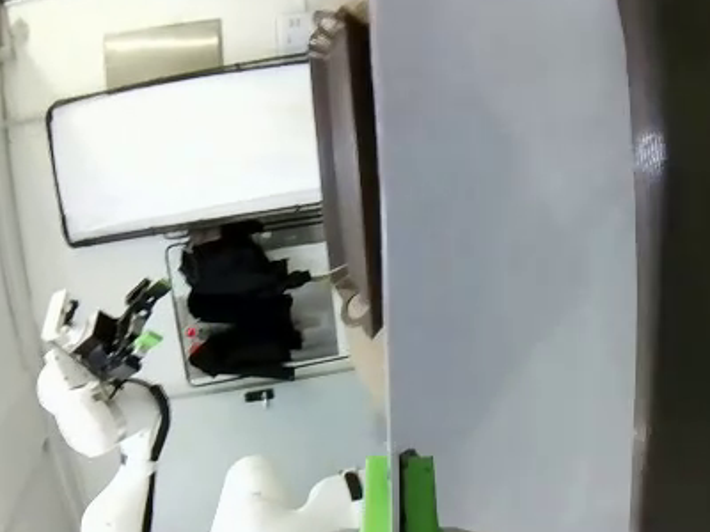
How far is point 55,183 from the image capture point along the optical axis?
3922mm

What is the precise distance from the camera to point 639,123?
0.24 m

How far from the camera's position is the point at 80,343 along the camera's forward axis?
34.12 inches

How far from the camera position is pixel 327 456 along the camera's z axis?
184.92 inches

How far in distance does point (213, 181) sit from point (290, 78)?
2.684ft

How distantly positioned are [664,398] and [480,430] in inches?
4.77

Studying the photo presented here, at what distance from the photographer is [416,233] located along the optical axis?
15.6cm

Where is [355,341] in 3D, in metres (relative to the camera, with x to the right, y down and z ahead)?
(0.001, 0.123, 1.045)

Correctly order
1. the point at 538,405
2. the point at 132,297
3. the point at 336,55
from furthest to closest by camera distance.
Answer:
the point at 132,297 → the point at 336,55 → the point at 538,405

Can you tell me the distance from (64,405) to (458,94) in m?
0.92

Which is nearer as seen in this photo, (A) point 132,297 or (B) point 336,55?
(B) point 336,55

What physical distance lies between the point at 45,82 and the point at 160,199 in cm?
119.8

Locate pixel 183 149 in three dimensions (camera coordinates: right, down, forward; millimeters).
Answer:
(-1103, -751, 3985)

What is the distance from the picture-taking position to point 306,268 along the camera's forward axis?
175.79 inches

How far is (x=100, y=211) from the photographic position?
4.00 metres

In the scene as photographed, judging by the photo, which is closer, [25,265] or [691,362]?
[691,362]

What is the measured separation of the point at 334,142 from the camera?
0.93m

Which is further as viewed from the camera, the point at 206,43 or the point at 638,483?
the point at 206,43

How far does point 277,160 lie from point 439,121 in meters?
4.00

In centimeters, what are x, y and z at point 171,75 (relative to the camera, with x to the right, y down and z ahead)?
(-121.4, -125.8, 398.2)

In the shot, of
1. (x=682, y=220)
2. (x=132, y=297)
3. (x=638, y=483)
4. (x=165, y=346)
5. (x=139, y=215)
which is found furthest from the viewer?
(x=165, y=346)

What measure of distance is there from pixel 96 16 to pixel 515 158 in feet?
14.69

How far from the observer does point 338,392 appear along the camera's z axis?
4.64m
